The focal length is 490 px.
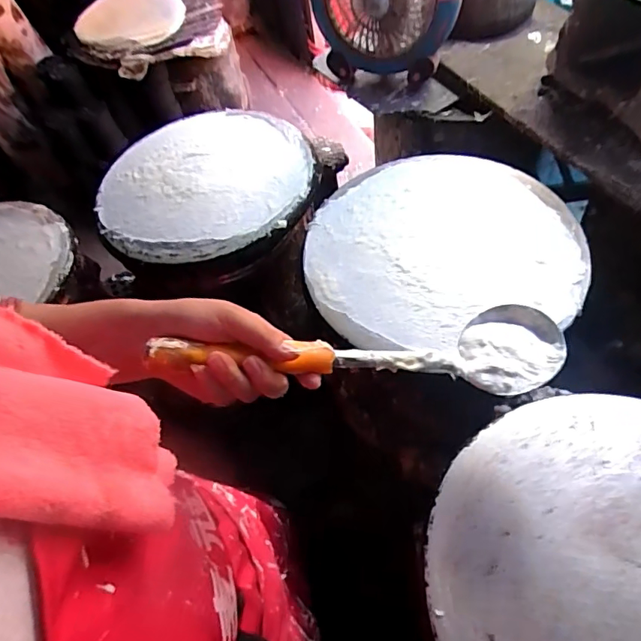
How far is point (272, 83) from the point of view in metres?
2.438

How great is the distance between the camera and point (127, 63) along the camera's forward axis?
1487 millimetres

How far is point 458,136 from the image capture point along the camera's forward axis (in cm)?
92.2

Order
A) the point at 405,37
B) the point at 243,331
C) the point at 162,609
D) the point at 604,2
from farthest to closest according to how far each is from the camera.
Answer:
the point at 405,37
the point at 604,2
the point at 243,331
the point at 162,609

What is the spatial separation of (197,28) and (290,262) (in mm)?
1076

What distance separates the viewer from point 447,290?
2.084 ft

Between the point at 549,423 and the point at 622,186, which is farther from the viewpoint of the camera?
the point at 622,186

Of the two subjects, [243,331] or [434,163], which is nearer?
[243,331]

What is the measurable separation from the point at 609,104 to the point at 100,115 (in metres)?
1.473

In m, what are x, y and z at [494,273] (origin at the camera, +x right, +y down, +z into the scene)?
(0.225, -0.061, 0.633)

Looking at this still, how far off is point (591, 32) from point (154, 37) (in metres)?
1.227

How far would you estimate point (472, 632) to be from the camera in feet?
1.441

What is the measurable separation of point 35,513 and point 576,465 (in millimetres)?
487

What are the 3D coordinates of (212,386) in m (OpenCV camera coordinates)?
(-0.080, 0.048, 0.361)

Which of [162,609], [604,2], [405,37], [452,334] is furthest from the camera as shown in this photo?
[405,37]

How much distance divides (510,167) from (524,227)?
0.413 ft

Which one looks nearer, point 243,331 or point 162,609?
point 162,609

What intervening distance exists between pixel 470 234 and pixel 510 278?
0.097 metres

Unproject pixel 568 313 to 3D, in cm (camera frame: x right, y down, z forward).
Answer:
(30.8, -0.9, 60.7)

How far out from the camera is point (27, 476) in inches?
8.30

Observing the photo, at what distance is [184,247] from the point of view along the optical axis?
2.460 ft

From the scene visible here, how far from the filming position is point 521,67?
2.921 ft

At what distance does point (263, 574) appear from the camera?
48.4 centimetres
